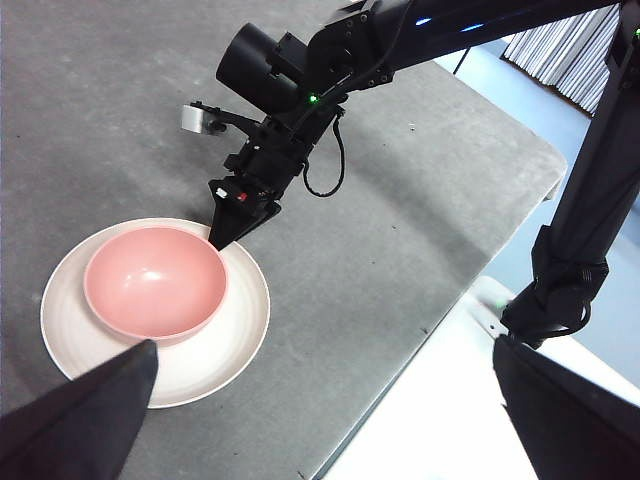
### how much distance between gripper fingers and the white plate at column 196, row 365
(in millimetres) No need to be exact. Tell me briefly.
The white plate sits 339 mm from the gripper's fingertips.

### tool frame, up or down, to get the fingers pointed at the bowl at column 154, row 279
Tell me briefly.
Go down.

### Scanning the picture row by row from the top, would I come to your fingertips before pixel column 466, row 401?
Yes.

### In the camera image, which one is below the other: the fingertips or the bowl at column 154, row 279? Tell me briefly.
The fingertips appear below the bowl at column 154, row 279 in the camera image.

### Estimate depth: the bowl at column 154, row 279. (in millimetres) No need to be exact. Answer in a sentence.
In this image, the depth of the bowl is roughly 468 mm.

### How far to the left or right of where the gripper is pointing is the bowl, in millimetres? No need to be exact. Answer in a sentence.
The sideways correction needed to align the end effector with the bowl is 179 mm to the left.

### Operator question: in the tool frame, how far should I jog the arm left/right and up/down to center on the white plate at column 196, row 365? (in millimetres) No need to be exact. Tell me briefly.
Go 124 mm to the left and 188 mm down.

